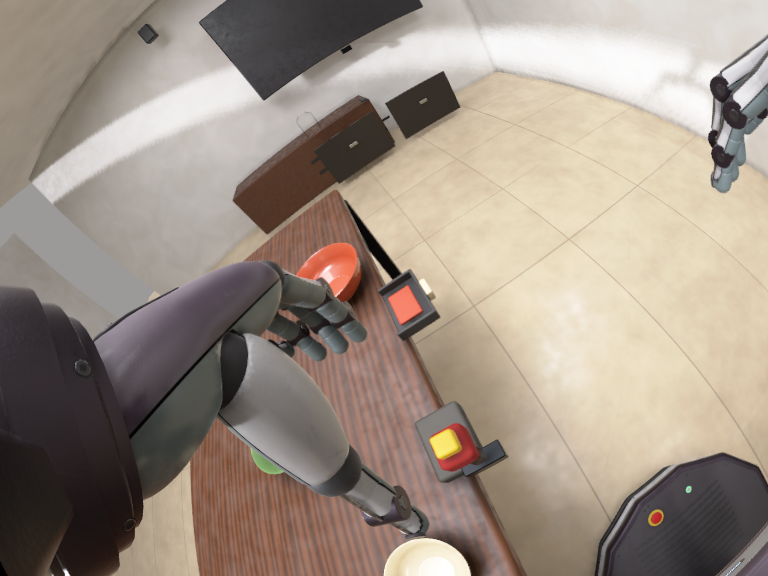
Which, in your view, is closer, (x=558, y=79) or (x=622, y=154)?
(x=622, y=154)

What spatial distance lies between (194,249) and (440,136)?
3.056m

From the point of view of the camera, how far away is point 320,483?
8.7 cm

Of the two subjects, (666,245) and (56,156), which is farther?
(56,156)

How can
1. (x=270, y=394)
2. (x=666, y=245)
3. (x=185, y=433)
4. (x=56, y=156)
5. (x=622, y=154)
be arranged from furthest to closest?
1. (x=56, y=156)
2. (x=622, y=154)
3. (x=666, y=245)
4. (x=270, y=394)
5. (x=185, y=433)

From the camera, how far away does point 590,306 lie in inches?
44.16

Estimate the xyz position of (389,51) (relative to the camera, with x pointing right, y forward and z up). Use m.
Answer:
(0.057, 2.579, 2.442)

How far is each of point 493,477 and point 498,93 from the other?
3.219 meters

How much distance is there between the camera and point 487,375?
3.958 feet

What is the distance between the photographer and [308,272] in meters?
0.749

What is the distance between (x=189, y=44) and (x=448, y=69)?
8.991 feet

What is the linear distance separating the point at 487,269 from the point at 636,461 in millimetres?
1117

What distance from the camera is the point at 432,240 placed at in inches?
71.96

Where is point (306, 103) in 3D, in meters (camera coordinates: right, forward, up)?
(-0.787, 2.722, 1.874)

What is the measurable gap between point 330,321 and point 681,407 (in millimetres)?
1279

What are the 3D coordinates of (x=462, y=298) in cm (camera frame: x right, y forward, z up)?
(38.3, 149.0, -5.1)

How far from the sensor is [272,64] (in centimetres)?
215.6

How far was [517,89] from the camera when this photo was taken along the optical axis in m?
2.476

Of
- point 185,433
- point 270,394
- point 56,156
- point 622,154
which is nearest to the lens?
point 185,433

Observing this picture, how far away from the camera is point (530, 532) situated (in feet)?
2.490

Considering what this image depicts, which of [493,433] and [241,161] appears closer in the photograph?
[493,433]

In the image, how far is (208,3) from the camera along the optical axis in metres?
1.697

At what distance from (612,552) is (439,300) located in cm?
131.6
